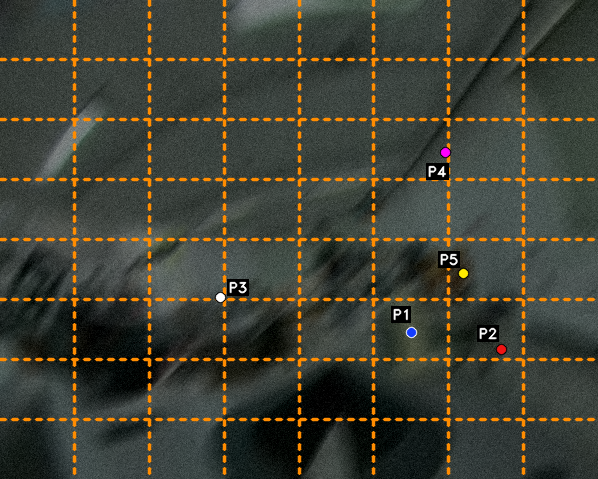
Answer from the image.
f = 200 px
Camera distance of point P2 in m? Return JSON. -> {"answer_m": 0.91}
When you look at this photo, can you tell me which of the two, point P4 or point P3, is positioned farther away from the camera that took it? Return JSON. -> {"answer": "point P3"}
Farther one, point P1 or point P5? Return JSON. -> {"answer": "point P5"}
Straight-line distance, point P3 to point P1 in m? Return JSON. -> {"answer_m": 5.40}
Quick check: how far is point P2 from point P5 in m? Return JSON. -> {"answer_m": 1.57}
